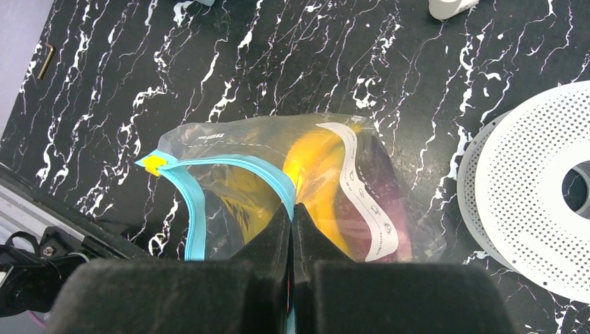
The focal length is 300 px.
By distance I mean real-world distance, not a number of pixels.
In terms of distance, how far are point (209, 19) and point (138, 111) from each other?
17.9 centimetres

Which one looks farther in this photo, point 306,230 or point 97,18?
point 97,18

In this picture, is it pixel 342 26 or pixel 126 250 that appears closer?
pixel 342 26

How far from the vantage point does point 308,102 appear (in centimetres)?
40.4

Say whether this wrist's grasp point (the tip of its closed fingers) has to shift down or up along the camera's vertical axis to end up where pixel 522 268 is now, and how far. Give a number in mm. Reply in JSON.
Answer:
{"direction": "down", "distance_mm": 71}

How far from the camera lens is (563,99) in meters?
0.275

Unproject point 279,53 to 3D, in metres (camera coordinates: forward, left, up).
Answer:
(0.418, 0.023, 0.161)

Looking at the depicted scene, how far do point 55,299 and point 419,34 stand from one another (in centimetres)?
57.9

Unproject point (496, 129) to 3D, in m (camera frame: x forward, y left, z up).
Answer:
(0.288, -0.193, 0.040)

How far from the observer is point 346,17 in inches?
15.69

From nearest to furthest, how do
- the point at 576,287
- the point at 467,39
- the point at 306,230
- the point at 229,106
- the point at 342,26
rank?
1. the point at 306,230
2. the point at 576,287
3. the point at 467,39
4. the point at 342,26
5. the point at 229,106

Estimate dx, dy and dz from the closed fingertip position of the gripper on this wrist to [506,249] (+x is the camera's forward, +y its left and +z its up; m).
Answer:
(0.130, -0.199, -0.055)

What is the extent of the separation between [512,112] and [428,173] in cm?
10.8

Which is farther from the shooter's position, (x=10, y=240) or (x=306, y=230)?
(x=10, y=240)

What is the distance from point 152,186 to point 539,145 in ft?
1.573

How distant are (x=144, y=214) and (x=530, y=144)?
49.1 cm

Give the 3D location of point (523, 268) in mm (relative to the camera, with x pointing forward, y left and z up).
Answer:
(275, -210, -91)

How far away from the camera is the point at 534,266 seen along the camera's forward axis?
0.273 metres

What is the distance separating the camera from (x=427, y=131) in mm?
366

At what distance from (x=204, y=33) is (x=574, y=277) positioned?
20.46 inches

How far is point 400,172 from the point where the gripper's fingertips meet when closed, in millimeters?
257

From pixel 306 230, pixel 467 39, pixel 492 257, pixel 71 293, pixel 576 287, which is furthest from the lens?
pixel 467 39

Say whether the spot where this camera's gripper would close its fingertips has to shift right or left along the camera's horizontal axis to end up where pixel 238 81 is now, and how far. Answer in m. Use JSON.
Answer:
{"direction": "left", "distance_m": 0.079}

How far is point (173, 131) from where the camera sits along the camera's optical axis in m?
0.429

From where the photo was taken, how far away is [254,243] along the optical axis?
0.093 meters

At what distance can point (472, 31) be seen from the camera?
0.360 m

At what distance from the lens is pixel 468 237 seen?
347 mm
